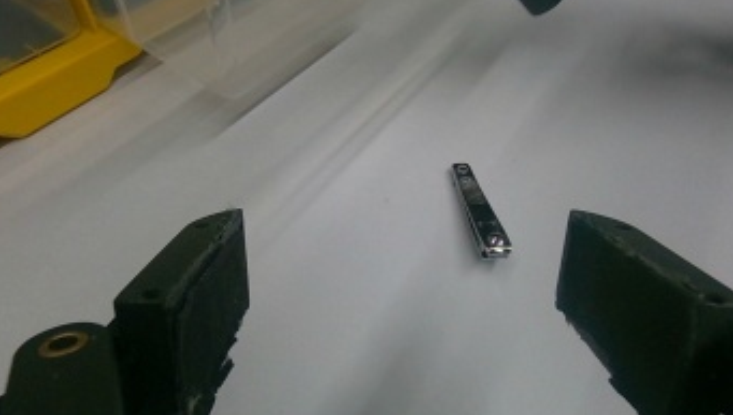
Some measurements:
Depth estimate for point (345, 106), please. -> 26 centimetres
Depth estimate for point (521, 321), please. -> 18 centimetres
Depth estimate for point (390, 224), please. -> 21 centimetres
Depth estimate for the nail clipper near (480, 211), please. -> 21 centimetres
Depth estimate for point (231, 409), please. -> 16 centimetres
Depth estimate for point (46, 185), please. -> 21 centimetres
